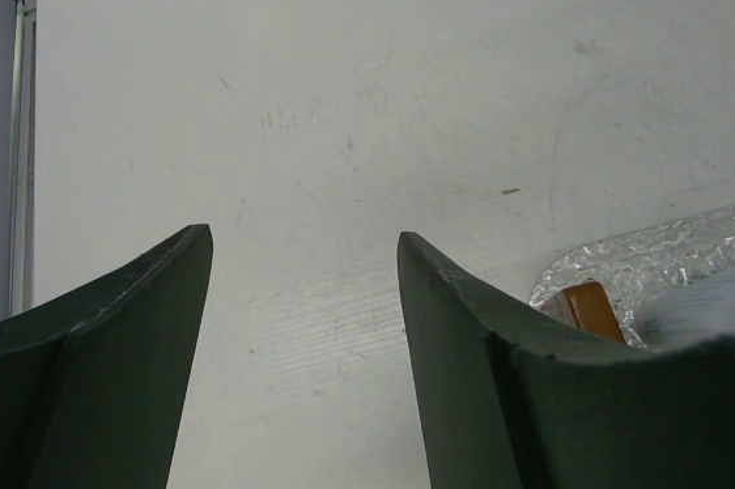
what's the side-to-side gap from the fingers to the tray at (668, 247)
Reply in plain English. Estimate: 0.230 m to the right.
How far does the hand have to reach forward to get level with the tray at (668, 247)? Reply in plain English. I'd say 0.097 m.
